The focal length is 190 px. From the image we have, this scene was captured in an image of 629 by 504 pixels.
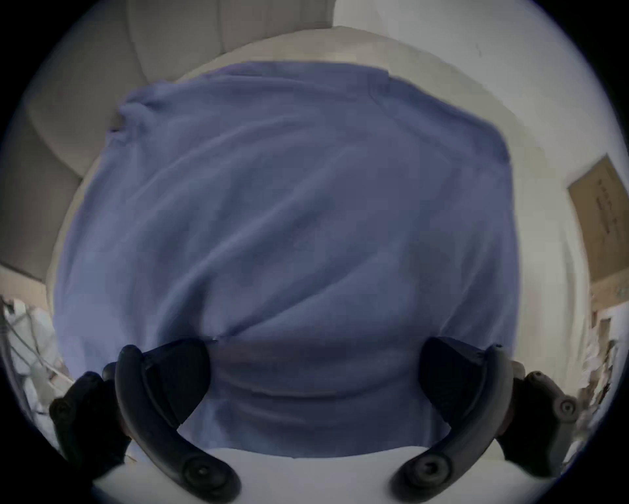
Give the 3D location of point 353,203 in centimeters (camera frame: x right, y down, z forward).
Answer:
(2.2, -2.8, 10.1)

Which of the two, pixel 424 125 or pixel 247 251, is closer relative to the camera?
pixel 247 251

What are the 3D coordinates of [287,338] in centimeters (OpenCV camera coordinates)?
(-1.4, 4.3, 8.7)

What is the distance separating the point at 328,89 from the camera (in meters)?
0.112

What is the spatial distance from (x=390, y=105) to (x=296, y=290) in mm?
165

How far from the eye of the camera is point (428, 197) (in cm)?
10.4

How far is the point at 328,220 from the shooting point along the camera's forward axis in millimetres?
99

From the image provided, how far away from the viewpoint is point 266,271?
0.303 feet

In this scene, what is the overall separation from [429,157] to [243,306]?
15.8cm

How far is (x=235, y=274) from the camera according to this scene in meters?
0.093

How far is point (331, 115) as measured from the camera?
0.362 ft

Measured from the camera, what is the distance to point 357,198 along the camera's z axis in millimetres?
101

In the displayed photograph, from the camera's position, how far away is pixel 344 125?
110 millimetres

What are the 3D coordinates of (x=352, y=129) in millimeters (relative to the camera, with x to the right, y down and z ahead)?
(26, -86, 110)

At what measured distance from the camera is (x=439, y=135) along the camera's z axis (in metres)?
0.115

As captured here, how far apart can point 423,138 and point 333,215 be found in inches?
4.14

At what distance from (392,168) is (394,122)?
5.0cm

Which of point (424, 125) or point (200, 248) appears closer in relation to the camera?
point (200, 248)

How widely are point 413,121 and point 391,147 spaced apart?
0.047 m

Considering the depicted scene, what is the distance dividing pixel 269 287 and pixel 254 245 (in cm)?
2.3
